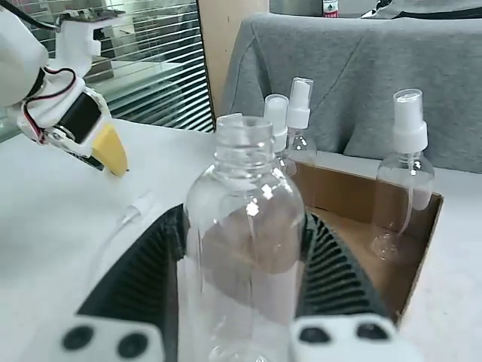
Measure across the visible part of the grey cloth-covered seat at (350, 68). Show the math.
True size ≈ 17.0 cm
Endpoints: (349, 155), (352, 19)
Size in the image = √((352 - 349)² + (155 - 19)²) = 136 px
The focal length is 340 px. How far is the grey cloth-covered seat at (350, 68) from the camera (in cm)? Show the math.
Depth = focal length × true size / size in the image = 340 × 17.0 / 136 = 42.5 cm
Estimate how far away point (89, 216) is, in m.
0.44
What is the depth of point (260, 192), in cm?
11.8
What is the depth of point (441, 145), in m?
0.40
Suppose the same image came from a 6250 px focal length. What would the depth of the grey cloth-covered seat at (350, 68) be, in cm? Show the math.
Depth = focal length × true size / size in the image = 6250 × 17.0 / 136 = 781.2 cm
